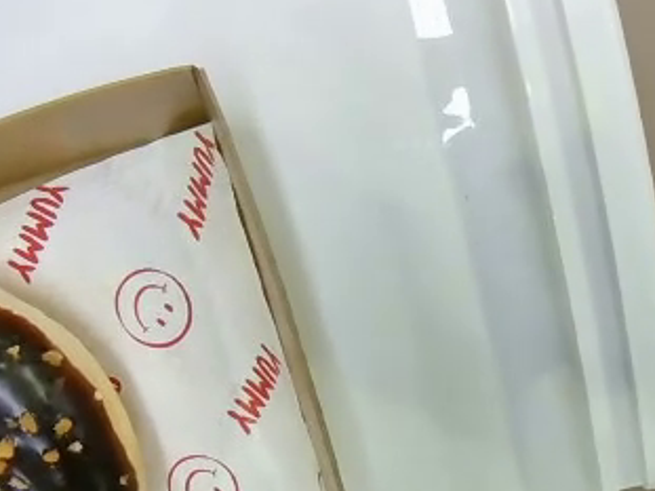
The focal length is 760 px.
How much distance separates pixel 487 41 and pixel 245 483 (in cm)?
10.9

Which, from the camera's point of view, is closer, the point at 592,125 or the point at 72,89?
the point at 592,125

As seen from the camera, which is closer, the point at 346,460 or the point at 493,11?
the point at 493,11

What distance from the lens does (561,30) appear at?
125mm

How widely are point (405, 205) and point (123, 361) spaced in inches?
2.73

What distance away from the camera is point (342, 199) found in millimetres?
152

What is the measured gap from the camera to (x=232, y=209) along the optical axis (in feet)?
0.502

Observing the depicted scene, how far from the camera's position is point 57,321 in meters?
0.160

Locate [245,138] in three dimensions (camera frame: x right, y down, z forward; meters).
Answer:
(-0.016, -0.022, 0.151)

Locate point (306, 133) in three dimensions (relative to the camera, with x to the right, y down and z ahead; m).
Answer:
(-0.004, -0.022, 0.150)

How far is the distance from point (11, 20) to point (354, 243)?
0.087m

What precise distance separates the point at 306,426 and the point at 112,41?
0.297ft

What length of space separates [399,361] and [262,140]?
0.054 metres

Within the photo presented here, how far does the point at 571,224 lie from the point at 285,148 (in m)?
0.057

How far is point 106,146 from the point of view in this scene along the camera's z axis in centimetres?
14.9

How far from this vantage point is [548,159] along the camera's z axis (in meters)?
0.132

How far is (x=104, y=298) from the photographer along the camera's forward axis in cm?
16.1

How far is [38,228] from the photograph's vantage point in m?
0.158

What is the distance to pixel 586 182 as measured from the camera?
0.131 metres

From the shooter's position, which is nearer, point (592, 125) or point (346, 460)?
point (592, 125)

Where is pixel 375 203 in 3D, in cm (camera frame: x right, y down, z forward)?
(0.9, -0.8, 15.2)
